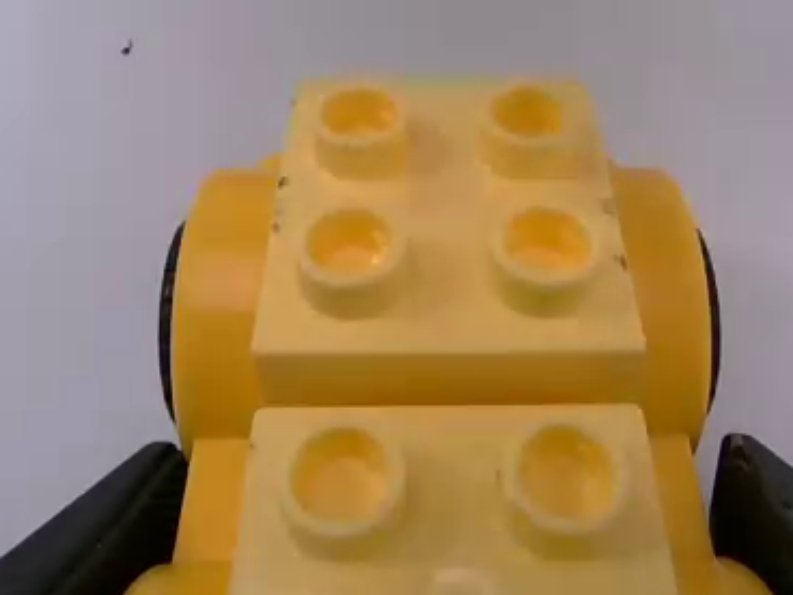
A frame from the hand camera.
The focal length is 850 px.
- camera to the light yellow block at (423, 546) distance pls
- ~61 millimetres
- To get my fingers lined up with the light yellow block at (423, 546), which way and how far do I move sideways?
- 2 millimetres to the left
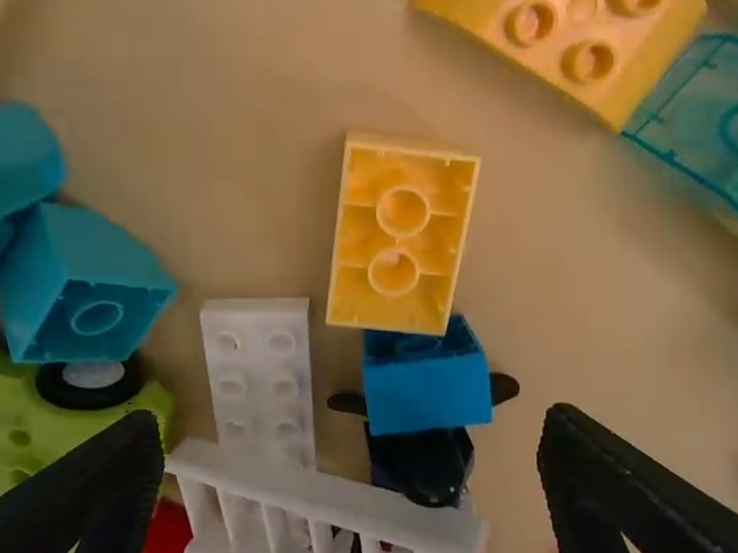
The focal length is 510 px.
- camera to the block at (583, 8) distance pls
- ~111 millimetres
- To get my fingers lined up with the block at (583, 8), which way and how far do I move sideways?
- 51 millimetres to the right
